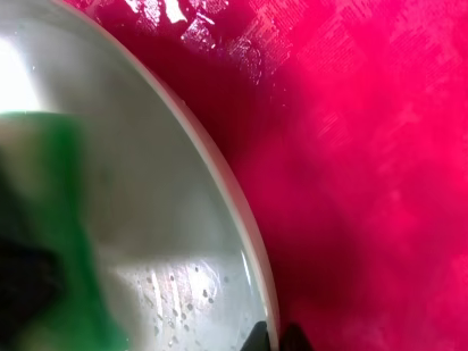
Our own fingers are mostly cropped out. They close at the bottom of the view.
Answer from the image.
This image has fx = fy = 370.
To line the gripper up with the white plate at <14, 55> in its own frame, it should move 7.9cm to the left and 6.6cm up.
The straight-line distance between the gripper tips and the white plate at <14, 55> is 11.3cm.
